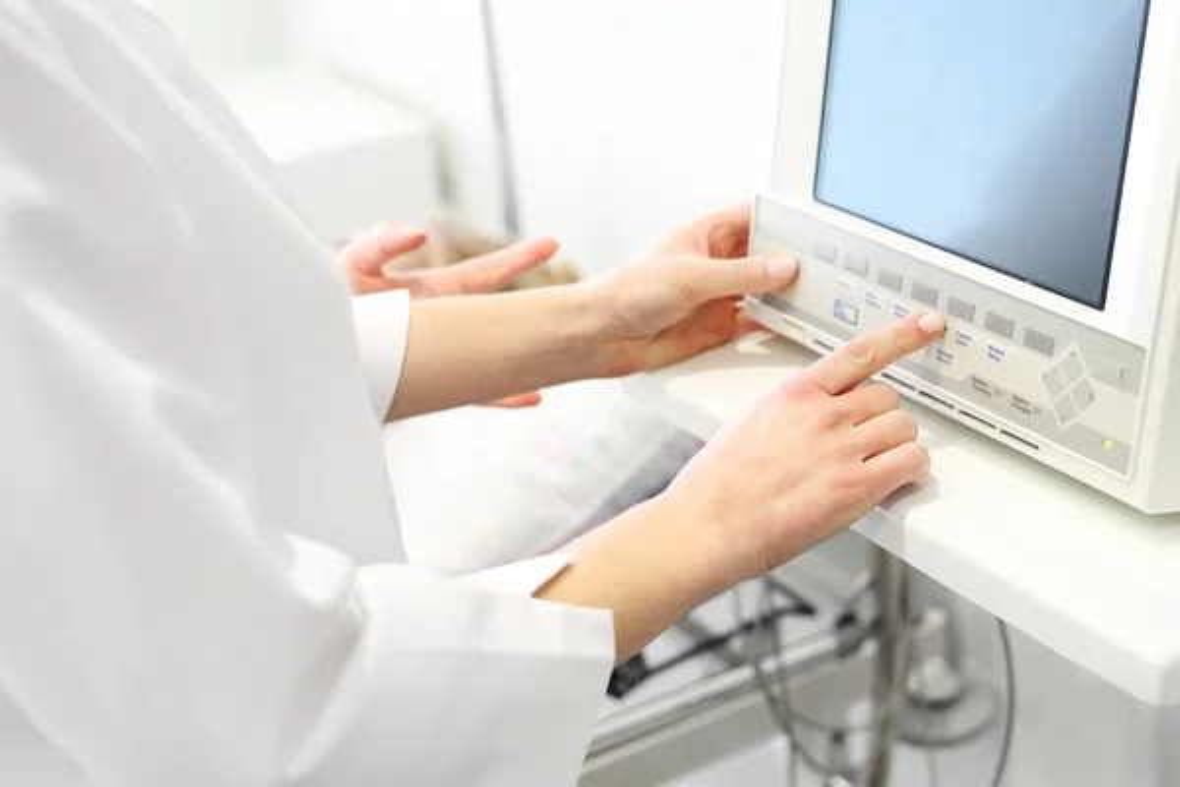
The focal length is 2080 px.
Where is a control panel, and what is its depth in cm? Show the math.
Pixel: (974, 351)
Edge pixels: (754, 241), (1131, 425)
Apparent size = √((1131 − 754)² + (425 − 241)²) = 420 px
Real size ≈ 25.0 cm
Distance = focal length × real size / apparent size = 2080 × 25.0 / 420 = 123.8 cm
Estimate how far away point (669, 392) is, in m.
1.37
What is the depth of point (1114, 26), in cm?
114.2
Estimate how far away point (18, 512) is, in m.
1.00
